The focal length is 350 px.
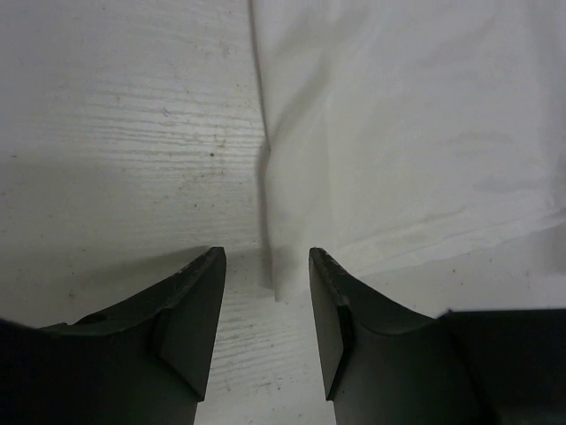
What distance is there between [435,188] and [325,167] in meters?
0.090

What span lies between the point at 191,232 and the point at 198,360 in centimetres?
5.9

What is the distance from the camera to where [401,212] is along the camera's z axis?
211mm

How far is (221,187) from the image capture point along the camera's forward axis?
6.03 inches

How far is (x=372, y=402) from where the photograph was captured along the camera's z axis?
0.064 m

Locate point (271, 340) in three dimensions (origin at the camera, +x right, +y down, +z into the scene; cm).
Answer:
(-0.3, 6.3, 17.6)

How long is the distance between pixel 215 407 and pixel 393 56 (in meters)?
0.207

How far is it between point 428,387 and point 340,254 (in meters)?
0.150

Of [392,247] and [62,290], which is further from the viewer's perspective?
[392,247]

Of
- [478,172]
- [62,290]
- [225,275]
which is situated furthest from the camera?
[478,172]

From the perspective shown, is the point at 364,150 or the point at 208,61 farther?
the point at 364,150

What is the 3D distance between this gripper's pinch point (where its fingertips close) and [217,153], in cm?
4.9

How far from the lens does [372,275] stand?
0.206m

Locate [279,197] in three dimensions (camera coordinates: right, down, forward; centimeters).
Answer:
(0.1, -1.0, 16.8)

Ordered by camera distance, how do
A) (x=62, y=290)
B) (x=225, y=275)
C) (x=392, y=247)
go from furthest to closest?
(x=392, y=247) > (x=225, y=275) > (x=62, y=290)

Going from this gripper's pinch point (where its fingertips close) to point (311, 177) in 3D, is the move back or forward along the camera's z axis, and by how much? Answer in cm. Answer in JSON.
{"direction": "forward", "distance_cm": 2.6}

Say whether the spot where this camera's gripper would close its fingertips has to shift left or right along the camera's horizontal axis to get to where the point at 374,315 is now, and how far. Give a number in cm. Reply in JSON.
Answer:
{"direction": "right", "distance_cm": 2.6}

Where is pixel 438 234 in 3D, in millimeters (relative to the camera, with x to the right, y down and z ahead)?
(109, 11, 231)

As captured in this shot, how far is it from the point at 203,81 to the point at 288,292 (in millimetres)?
108

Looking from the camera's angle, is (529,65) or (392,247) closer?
(392,247)

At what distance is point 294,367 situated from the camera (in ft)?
0.609

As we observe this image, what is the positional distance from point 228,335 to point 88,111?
112 mm

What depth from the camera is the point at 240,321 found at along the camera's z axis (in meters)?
0.166

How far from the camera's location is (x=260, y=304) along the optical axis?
0.559 feet

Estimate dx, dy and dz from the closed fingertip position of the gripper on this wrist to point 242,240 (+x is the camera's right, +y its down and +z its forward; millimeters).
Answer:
(-11, -6, 12)

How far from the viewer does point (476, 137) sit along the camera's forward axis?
0.239 meters

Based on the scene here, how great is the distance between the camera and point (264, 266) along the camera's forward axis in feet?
0.554
